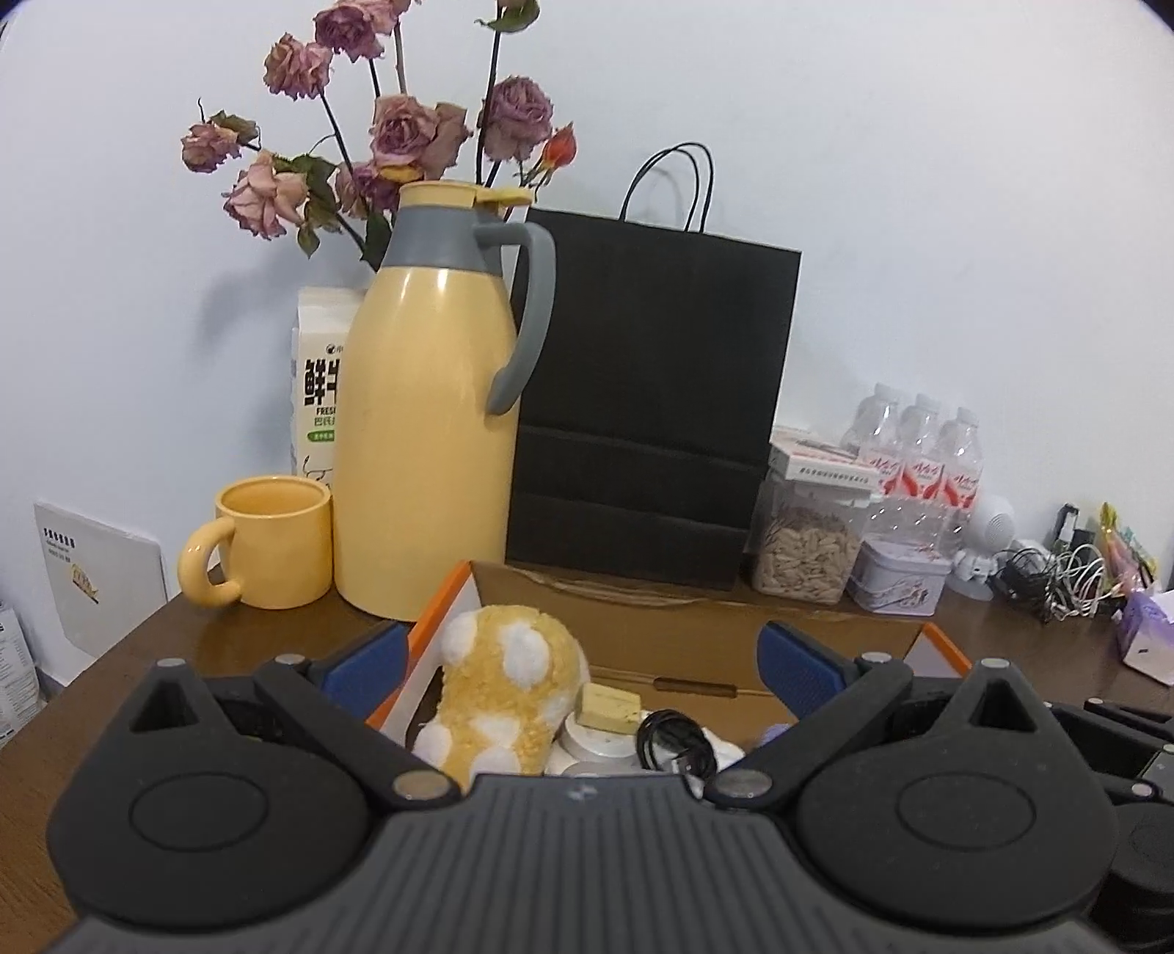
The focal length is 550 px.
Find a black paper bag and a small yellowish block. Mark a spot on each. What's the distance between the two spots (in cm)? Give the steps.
Black paper bag: pixel (646, 412), depth ~ 48.9 cm
Small yellowish block: pixel (608, 706), depth ~ 25.6 cm
Offset in the image plane ~ 18.2 cm
Depth offset = 48.9 - 25.6 = 23.3 cm
Total distance = sqrt(offset in the image plane**2 + depth offset**2) = sqrt(18.2**2 + 23.3**2) = 29.6 cm
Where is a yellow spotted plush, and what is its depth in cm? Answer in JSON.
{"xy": [507, 693], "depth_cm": 21.1}
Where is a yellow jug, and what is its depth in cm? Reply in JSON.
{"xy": [432, 441], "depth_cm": 35.0}
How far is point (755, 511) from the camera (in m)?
0.53
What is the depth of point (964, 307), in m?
0.54
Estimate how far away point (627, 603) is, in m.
0.34
